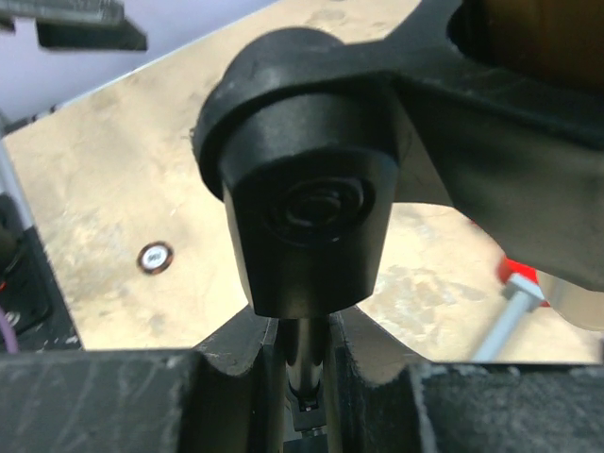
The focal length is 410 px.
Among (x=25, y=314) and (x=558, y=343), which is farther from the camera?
(x=25, y=314)

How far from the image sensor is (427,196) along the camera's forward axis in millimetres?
70

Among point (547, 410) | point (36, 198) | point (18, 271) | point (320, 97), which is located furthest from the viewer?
point (36, 198)

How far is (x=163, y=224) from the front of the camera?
1.543ft

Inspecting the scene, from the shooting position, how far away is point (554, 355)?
344mm

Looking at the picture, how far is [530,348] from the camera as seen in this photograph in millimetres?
349

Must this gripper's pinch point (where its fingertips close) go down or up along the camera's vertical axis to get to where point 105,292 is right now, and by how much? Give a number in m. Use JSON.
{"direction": "down", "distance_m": 0.041}

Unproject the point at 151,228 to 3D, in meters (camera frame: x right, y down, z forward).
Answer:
(-0.172, 0.003, 0.469)

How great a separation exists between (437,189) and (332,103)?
2.4 centimetres

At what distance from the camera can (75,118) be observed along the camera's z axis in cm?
59.2

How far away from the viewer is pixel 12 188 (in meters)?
0.529

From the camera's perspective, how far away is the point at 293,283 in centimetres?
7.1

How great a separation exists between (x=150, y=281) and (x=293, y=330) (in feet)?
1.227

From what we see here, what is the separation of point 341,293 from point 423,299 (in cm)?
33.4

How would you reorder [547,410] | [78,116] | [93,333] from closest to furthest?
[547,410]
[93,333]
[78,116]

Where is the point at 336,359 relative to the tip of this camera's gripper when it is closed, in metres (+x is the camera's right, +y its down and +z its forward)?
(0.006, -0.003, -0.070)

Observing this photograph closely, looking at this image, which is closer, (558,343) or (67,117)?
(558,343)

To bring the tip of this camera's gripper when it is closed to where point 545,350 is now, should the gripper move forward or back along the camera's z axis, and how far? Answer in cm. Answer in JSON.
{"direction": "forward", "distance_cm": 19.9}

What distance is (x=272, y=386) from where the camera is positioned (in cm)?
7.9

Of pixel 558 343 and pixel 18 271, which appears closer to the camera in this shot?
pixel 558 343

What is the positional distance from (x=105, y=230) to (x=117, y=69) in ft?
1.093

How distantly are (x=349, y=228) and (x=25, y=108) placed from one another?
2.446 ft

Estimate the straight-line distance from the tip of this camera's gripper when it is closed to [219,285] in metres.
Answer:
0.286

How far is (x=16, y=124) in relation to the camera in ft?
2.042

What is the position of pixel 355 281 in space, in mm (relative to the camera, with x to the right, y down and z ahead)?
(10, 10, 73)

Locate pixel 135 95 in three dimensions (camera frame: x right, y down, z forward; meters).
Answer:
(-0.245, -0.192, 0.606)

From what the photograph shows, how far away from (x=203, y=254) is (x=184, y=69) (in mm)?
335
